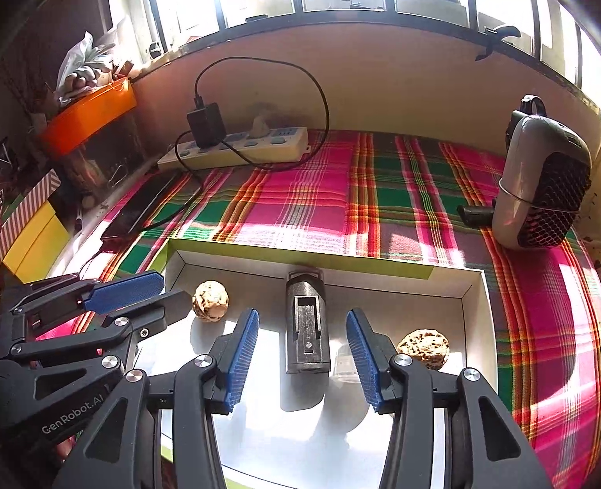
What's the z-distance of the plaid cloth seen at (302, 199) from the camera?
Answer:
0.255 m
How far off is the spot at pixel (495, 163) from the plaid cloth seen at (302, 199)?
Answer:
0.336 m
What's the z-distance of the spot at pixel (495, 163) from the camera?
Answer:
0.285 m
